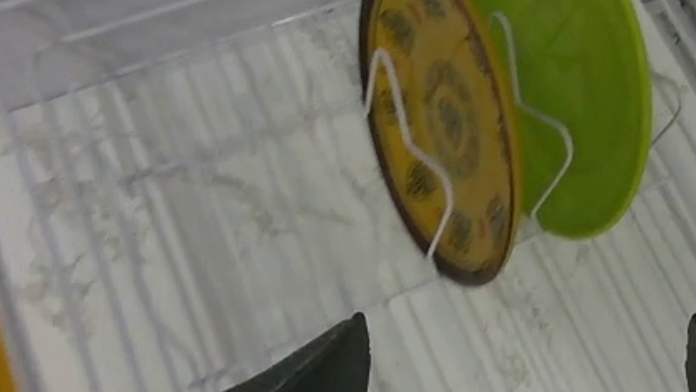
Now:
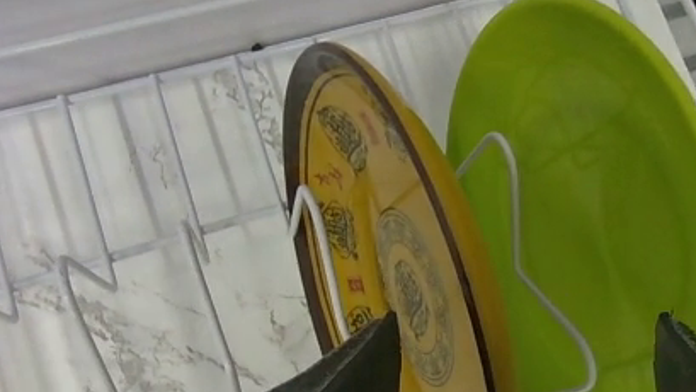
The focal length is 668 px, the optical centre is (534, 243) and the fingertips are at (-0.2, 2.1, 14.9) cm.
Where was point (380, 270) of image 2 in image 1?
[428, 111]
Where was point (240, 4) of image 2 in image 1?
out of view
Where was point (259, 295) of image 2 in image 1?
[344, 168]
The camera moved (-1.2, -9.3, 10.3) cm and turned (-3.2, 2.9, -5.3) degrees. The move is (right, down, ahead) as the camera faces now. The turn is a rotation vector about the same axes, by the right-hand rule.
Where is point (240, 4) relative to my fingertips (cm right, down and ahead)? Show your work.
Same point in image 1: out of view, so can't triangulate
Estimated depth ≈ 25.1 cm
Right of the camera ≈ -11.2 cm
Down from the camera ≈ -9.1 cm
From the fingertips = (right, down, depth) − fingertips = (-11.2, -9.1, 25.1) − (-0.2, 2.1, 14.9) = (-11.0, -11.2, 10.2) cm
Between the fingers? no
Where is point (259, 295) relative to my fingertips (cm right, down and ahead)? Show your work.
Same point in image 1: (344, 168)
Lens distortion: small
Corrected for the turn = (344, 168) rotated by (3.2, -2.9, 5.3) degrees = (315, 109)
Parallax in y = 109 − 295 = -186 px
Pixels from centre = 109 − 243 = -134 px
Depth = (focal length × move down − pixels from centre × move ahead) / parallax = (668 × (-9.3) − (-134) × 10.3) / (-186) = (-6212.4 − (-1380.2)) / (-186) = -4832.2 / (-186) = 26.0 cm
Right of the camera = (x − centre x) × depth / focal length = (259 − 534) × 26.0 / 668 = -10.7 cm
Down from the camera = (y − centre y) × depth / focal length = (295 − 243) × 26.0 / 668 = 2.0 cm
From the fingertips = (right, down, depth) − fingertips = (-10.7, 2.0, 26.0) − (-0.2, 2.1, 14.9) = (-10.5, -0.1, 11.1) cm
Between the fingers? no
